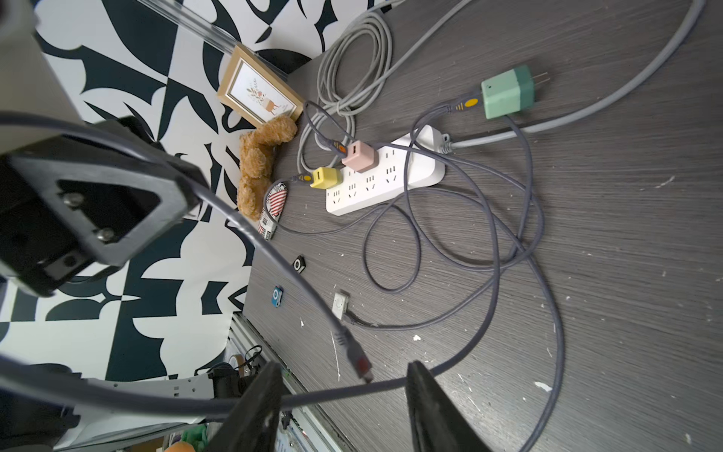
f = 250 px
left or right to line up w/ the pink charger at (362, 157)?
Right

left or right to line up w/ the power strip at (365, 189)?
Right

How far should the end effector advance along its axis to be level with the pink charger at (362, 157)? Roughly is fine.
0.32 m

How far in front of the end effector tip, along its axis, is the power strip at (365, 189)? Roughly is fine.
0.34 m

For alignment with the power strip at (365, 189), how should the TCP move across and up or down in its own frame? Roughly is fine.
0.02 m to the right; 0.04 m down

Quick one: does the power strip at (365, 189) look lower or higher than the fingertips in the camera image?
Higher

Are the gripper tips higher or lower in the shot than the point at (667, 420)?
Higher

